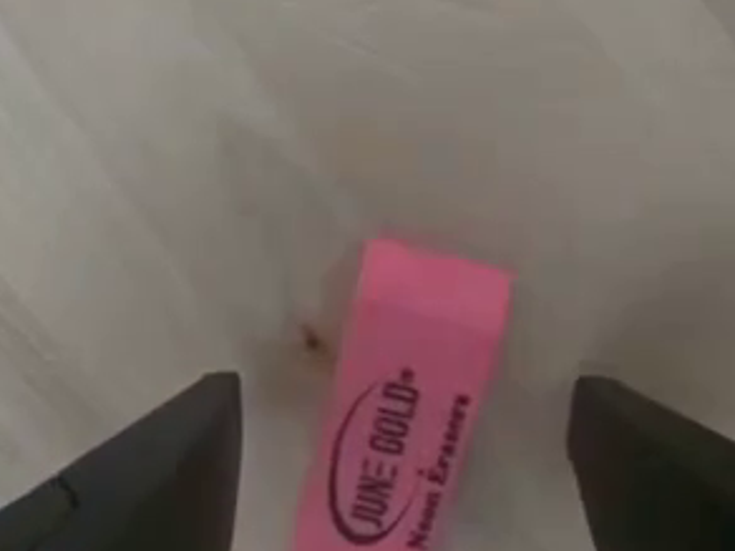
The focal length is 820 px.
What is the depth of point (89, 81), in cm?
10.1
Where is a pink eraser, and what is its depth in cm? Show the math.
Pixel: (429, 308)
Opposite edges: (325, 415), (463, 451)
Size in pixels = √((463 − 325)² + (451 − 415)²) = 143 px
Physical size ≈ 1.8 cm
Depth = focal length × physical size / size in pixels = 820 × 1.8 / 143 = 10.3 cm
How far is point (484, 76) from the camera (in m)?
0.096
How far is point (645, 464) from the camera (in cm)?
8.4
